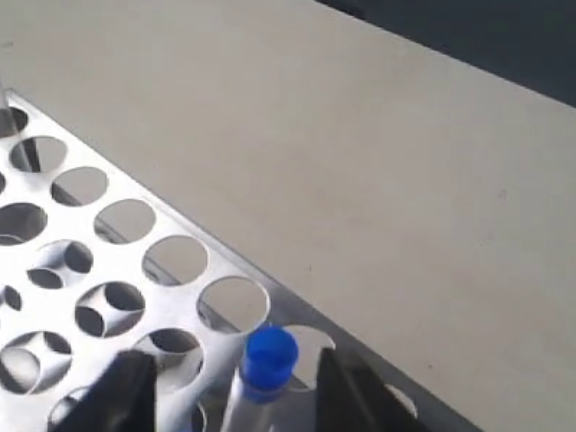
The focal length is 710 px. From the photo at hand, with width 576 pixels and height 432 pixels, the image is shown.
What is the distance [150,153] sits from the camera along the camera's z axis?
392mm

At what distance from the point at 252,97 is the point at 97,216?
0.21m

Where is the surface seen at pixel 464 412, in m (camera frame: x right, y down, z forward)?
(0.068, 0.077, 0.284)

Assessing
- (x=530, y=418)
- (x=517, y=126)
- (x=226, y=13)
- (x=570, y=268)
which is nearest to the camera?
(x=530, y=418)

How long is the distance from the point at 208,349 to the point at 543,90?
0.68 meters

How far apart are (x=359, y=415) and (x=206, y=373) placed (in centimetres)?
10.7

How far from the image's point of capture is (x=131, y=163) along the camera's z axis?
38.6 cm

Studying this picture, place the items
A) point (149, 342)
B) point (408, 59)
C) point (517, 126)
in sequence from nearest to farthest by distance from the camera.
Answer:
point (149, 342), point (517, 126), point (408, 59)

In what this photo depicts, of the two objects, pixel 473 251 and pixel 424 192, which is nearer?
pixel 473 251

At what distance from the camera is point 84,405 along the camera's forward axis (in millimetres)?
93

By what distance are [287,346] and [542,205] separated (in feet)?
0.83

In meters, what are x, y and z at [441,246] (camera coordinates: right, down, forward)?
(0.074, 0.015, 0.348)

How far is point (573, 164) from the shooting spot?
15.60 inches

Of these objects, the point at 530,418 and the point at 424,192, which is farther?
the point at 424,192

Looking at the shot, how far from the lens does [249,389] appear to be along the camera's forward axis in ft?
0.52

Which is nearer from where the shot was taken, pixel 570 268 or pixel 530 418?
pixel 530 418

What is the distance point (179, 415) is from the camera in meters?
0.18

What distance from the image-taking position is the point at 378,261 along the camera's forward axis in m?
0.34

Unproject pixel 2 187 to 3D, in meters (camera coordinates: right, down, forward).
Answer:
(-0.102, -0.010, 0.249)

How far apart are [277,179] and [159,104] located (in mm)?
99

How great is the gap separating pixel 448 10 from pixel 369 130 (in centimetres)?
46.5

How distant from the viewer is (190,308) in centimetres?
21.0

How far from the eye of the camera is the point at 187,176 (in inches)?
14.93
